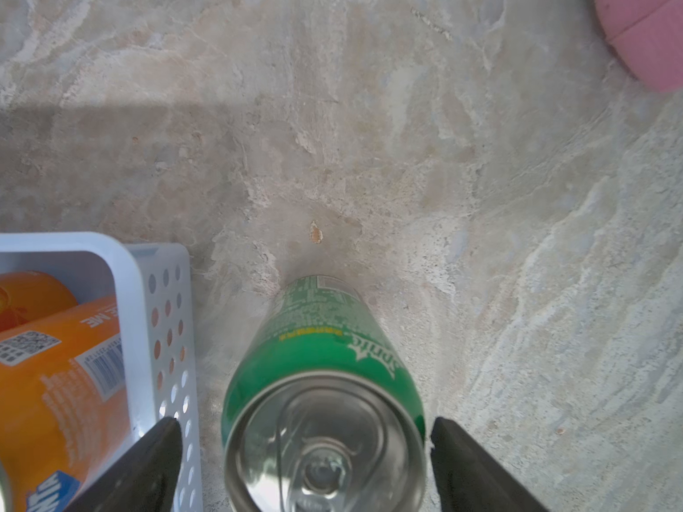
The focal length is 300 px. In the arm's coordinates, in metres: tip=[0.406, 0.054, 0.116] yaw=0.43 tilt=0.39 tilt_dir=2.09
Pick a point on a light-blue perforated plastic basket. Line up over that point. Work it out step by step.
Light-blue perforated plastic basket: pixel (163, 330)
Going straight down, the gripper lands at: (306, 433)
Gap right in the picture: about -0.067 m
Gap up in the picture: about 0.017 m
Picture right, in the arm's axes = (cos(yaw), sin(yaw)) = (cos(0.43), sin(0.43)) = (0.909, 0.417)
Picture up, in the arm's axes = (-sin(yaw), cos(yaw)) = (-0.417, 0.909)
Move = gap right * picture right + gap up * picture up = -0.067 * (0.909, 0.417) + 0.017 * (-0.417, 0.909) = (-0.068, -0.012) m
Goal = tip + move = (0.406, 0.054) + (-0.068, -0.012) = (0.338, 0.042) m
Length of the move = sqrt((-0.068)^2 + (-0.012)^2) = 0.069 m
Lined up to begin with (within 0.02 m)? 0.069 >= 0.02, so no
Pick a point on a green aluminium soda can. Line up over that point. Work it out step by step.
Green aluminium soda can: pixel (321, 348)
Going straight down, the gripper lands at: (306, 433)
Gap right in the picture: about 0.004 m
Gap up in the picture: about 0.028 m
Picture right, in the arm's axes = (cos(yaw), sin(yaw)) = (cos(0.43), sin(0.43)) = (0.909, 0.417)
Picture up, in the arm's axes = (-sin(yaw), cos(yaw)) = (-0.417, 0.909)
Move = gap right * picture right + gap up * picture up = 0.004 * (0.909, 0.417) + 0.028 * (-0.417, 0.909) = (-0.008, 0.027) m
Goal = tip + move = (0.406, 0.054) + (-0.008, 0.027) = (0.398, 0.081) m
Length of the move = sqrt((-0.008)^2 + 0.027^2) = 0.028 m
Lined up to begin with (within 0.02 m)? 0.028 >= 0.02, so no
